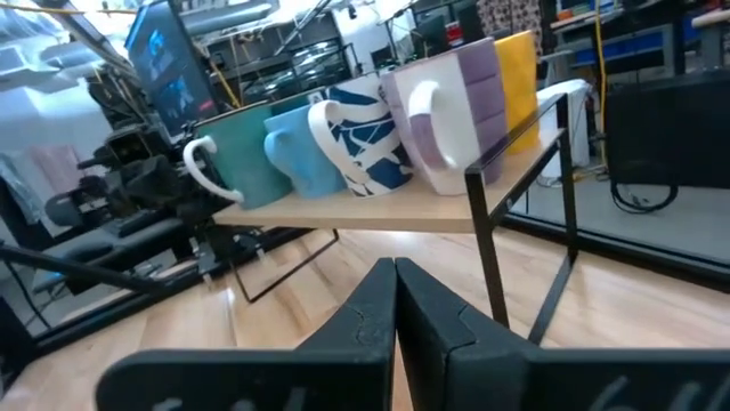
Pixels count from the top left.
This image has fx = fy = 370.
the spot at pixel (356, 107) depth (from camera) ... 31.5 centimeters
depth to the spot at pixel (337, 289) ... 51.5 centimeters
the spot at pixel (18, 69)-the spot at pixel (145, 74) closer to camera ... the spot at pixel (145, 74)
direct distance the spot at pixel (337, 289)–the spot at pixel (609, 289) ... 32.0 centimeters
